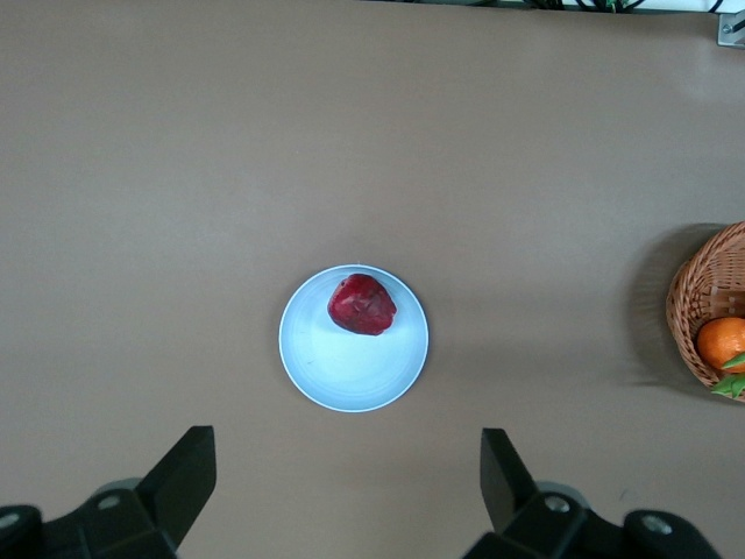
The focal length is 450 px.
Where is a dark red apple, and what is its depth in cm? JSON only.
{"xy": [361, 305], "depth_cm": 53.7}
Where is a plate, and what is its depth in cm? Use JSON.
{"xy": [347, 372], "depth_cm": 62.4}
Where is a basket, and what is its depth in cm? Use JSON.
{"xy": [707, 290], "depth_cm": 62.5}
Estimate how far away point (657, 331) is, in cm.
64.6
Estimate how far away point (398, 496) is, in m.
0.645
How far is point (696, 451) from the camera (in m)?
0.659
